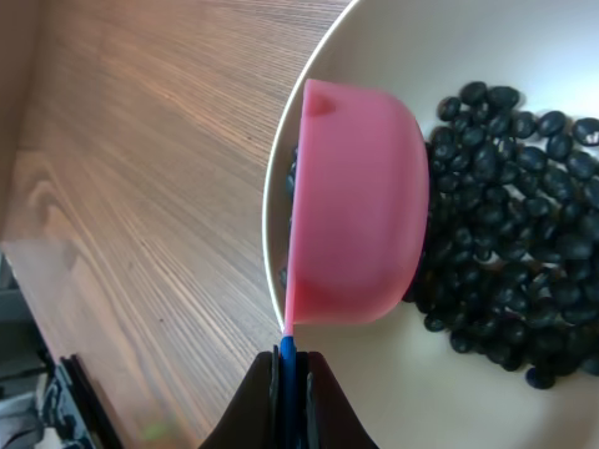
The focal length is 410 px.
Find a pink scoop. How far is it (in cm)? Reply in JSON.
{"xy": [361, 203], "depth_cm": 9.4}
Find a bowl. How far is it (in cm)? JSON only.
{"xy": [593, 55], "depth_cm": 13.3}
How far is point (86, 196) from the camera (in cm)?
51.1
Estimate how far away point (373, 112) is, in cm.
10.0
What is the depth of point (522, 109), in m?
0.154
